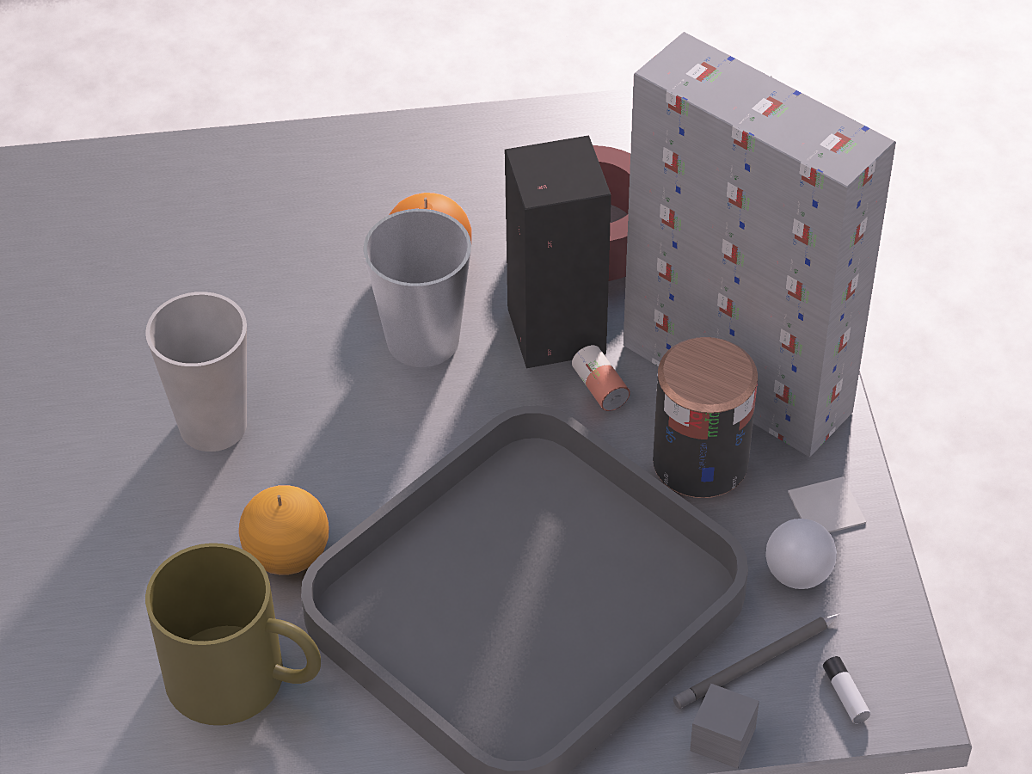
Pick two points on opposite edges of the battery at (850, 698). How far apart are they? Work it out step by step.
Physical size ≈ 5.2 cm
Edges: (829, 658), (863, 721)
Apparent size = √((863 - 829)² + (721 - 658)²) = 72 px
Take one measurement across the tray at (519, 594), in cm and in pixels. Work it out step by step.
Physical size ≈ 27.1 cm
Edges: (392, 711), (651, 475)
Apparent size = √((651 - 392)² + (711 - 475)²) = 350 px
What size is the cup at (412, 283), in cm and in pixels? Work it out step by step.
Physical size ≈ 12.6 cm
Edges: (402, 362), (422, 209)
Apparent size = √((422 - 402)² + (362 - 209)²) = 154 px
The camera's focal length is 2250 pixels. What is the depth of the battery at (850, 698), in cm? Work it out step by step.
Depth = focal length · physical size / apparent size = 2250 · 5.2 / 72 = 162.5 cm
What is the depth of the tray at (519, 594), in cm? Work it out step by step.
Depth = focal length · physical size / apparent size = 2250 · 27.1 / 350 = 174.2 cm
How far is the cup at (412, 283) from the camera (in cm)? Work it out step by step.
Depth = focal length · physical size / apparent size = 2250 · 12.6 / 154 = 184.1 cm
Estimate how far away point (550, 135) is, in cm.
199.4
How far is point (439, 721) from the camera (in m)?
1.560
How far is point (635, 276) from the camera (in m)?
1.759
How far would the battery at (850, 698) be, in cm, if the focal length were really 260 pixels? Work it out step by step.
Depth = focal length · physical size / apparent size = 260 · 5.2 / 72 = 18.8 cm
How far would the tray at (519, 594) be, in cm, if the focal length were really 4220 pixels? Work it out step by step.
Depth = focal length · physical size / apparent size = 4220 · 27.1 / 350 = 326.7 cm
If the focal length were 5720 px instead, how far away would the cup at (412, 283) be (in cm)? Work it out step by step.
Depth = focal length · physical size / apparent size = 5720 · 12.6 / 154 = 468.0 cm
